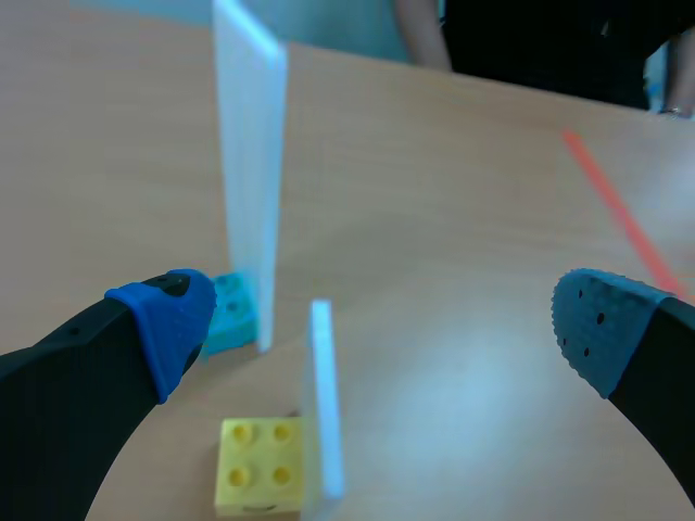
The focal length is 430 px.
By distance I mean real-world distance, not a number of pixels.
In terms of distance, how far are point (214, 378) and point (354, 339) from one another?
0.074 metres

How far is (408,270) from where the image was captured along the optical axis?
27.2cm

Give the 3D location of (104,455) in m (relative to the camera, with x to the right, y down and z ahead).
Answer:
(-0.045, 0.034, 0.078)

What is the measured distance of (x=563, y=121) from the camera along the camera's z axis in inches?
18.55

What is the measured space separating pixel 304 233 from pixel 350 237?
3.0 cm

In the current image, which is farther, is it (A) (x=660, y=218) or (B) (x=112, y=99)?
(A) (x=660, y=218)

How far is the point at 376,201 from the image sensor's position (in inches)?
12.27

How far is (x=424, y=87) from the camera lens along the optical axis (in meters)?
0.455

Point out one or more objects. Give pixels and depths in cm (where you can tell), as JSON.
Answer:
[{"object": "small card", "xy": [320, 413]}, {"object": "tall card", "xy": [251, 163], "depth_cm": 13.9}]

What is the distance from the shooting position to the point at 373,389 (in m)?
0.213

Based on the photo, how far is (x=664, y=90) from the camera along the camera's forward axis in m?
0.786

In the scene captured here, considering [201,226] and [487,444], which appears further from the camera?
[201,226]

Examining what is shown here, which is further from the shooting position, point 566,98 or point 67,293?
point 566,98

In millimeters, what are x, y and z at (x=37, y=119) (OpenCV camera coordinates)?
(-224, -107, 301)

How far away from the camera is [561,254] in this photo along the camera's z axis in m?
0.313

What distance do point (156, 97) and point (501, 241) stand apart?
0.297 metres

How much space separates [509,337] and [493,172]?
175 mm

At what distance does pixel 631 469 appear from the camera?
21.0 cm
